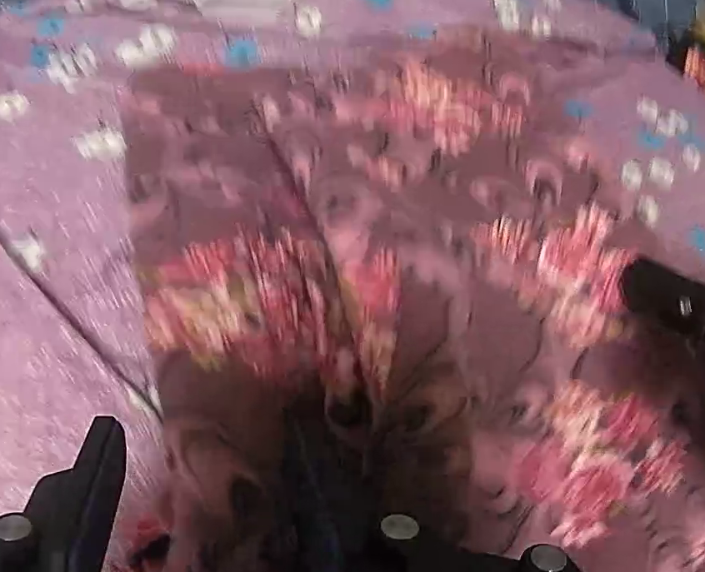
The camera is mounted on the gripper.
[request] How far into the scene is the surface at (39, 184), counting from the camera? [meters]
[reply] 0.202
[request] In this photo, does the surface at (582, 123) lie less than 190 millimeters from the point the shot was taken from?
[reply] no
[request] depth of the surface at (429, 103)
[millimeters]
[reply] 237
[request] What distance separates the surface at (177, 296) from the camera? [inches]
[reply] 5.3
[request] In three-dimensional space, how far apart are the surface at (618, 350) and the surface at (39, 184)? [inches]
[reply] 10.1
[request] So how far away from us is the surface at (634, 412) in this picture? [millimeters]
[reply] 161
